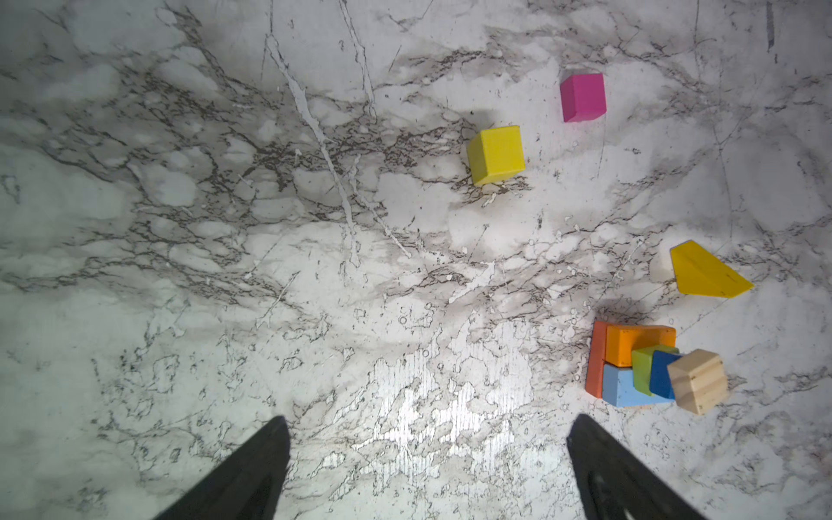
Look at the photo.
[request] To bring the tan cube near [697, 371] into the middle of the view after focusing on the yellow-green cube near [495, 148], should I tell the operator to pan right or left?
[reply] right
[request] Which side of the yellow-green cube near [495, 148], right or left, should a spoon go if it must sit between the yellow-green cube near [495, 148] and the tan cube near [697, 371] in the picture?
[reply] right
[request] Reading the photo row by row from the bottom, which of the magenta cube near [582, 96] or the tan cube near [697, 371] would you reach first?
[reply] the tan cube
